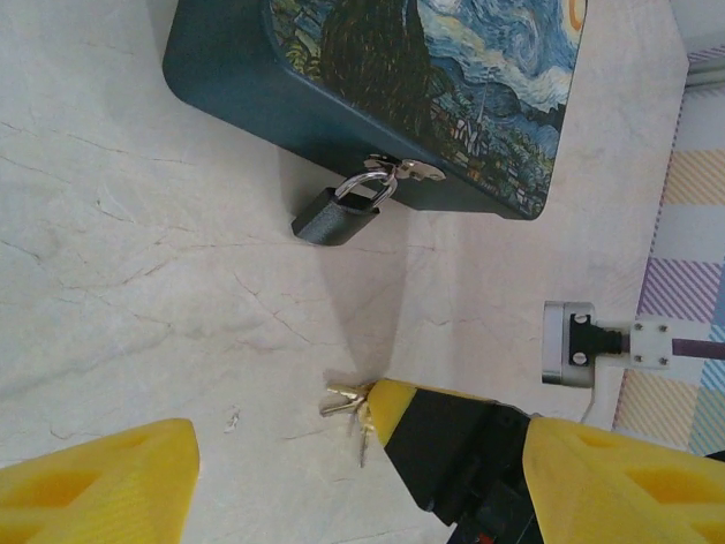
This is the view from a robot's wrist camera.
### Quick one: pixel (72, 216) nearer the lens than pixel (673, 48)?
yes

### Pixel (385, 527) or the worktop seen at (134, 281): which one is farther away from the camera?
pixel (385, 527)

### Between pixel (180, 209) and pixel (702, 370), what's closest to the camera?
pixel (180, 209)

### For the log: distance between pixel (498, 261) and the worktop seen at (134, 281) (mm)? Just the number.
266

